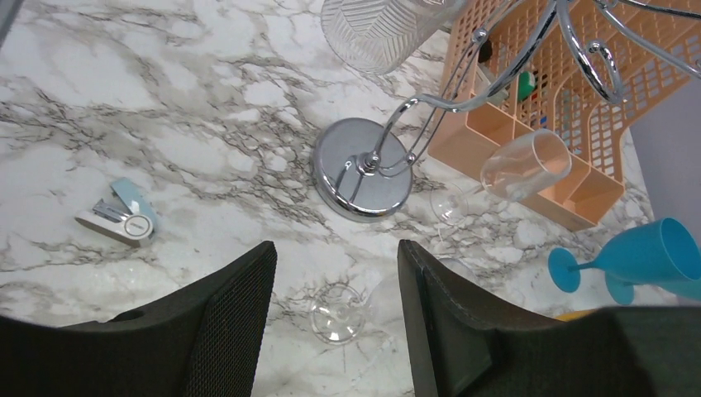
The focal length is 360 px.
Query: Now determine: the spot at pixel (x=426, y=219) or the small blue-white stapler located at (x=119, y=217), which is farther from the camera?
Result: the spot at pixel (x=426, y=219)
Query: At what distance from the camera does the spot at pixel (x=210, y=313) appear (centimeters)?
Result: about 7.9 centimeters
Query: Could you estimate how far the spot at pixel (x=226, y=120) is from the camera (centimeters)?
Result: about 43.3 centimeters
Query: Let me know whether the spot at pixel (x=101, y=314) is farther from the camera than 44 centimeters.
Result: no
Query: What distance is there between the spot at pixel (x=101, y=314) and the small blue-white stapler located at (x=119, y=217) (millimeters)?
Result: about 90 millimeters
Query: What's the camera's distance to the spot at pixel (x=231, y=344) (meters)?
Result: about 0.092 meters
